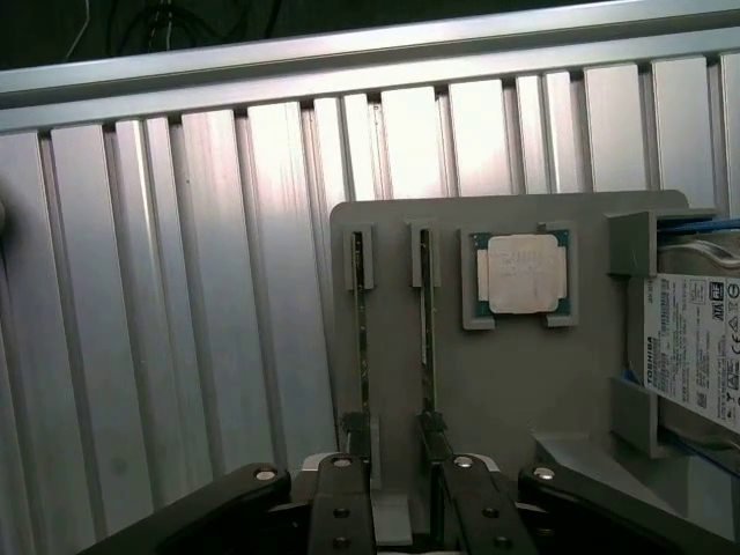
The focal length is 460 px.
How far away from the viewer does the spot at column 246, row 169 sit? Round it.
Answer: 27cm
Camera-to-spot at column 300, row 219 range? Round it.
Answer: 27cm
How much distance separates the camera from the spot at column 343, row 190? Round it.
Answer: 27cm
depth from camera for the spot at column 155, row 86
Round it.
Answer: 27cm
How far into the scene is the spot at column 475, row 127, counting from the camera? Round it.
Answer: 26cm
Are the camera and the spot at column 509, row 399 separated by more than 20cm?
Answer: yes
